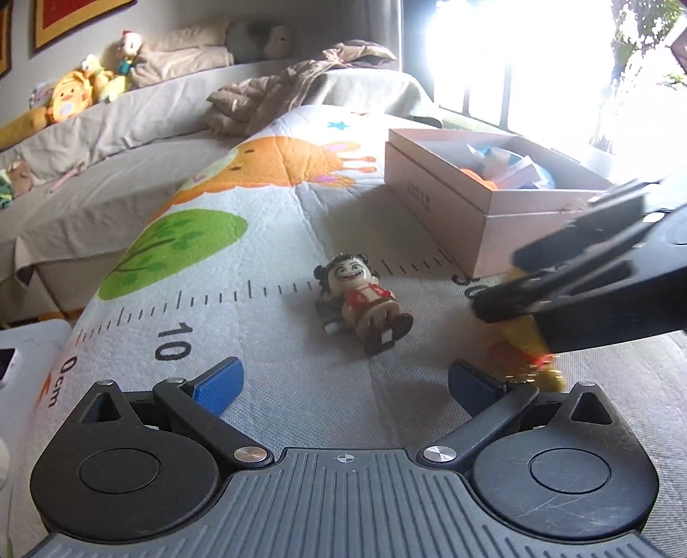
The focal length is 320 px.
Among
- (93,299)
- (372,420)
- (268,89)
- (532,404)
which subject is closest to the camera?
(532,404)

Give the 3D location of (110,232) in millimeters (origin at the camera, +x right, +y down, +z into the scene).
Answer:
(-679, -147, 750)

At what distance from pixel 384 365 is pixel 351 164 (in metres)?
0.339

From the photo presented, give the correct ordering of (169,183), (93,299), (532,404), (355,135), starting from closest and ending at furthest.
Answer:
(532,404), (93,299), (355,135), (169,183)

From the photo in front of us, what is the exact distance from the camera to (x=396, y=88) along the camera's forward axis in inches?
29.38

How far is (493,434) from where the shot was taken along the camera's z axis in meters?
0.066

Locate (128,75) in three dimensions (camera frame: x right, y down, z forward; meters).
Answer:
(-0.965, -0.930, 0.966)

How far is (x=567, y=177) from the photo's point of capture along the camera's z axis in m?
0.292

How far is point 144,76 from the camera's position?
0.969m

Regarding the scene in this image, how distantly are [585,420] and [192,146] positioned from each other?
3.651 ft

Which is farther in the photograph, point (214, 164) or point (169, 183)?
point (169, 183)

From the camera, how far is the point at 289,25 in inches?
44.24

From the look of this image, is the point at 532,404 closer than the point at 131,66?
Yes

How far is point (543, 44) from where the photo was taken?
1744 mm

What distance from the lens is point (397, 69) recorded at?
3.092ft

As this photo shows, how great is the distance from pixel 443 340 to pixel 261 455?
14.0 cm

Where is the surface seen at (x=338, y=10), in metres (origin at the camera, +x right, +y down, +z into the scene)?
(-0.029, -1.285, 1.110)

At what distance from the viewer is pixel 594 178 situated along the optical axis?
25.3cm

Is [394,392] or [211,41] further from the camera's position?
[211,41]

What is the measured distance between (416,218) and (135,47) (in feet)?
5.290

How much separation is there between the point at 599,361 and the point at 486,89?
11.526 feet

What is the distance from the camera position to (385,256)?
24.7 centimetres

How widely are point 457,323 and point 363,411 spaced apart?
0.084 meters
